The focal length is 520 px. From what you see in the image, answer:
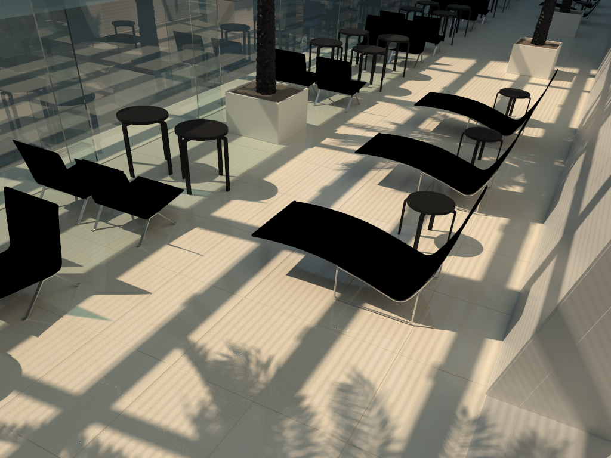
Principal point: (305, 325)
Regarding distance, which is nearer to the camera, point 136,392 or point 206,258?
point 136,392

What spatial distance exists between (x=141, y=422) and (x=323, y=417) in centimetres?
139

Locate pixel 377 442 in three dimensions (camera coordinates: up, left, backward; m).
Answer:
(-0.88, -0.54, -3.92)

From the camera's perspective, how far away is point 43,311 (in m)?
4.91

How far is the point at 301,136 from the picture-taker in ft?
28.7

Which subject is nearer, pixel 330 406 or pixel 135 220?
pixel 330 406

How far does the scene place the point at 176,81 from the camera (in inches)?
328

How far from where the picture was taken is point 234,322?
4920 millimetres

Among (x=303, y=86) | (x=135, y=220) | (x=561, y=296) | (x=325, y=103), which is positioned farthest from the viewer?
(x=303, y=86)

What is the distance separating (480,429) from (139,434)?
261 centimetres

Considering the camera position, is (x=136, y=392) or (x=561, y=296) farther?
(x=136, y=392)

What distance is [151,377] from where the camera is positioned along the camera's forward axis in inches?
170

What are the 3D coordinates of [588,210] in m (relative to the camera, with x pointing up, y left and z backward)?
(0.97, -2.39, -4.39)

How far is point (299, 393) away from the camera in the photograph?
4265 millimetres

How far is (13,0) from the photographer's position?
567 centimetres

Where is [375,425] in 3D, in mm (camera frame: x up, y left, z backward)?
(-776, -545, -4046)

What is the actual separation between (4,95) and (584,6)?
22.6 meters

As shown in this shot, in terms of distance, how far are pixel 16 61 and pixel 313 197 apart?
12.5 ft

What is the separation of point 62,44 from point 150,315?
355 cm

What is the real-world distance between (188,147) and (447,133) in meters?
4.54

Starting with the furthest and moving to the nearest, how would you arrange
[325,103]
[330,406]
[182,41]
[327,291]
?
[325,103]
[182,41]
[327,291]
[330,406]

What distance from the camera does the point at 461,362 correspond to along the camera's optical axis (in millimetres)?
4647

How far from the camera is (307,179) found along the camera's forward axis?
7454 millimetres
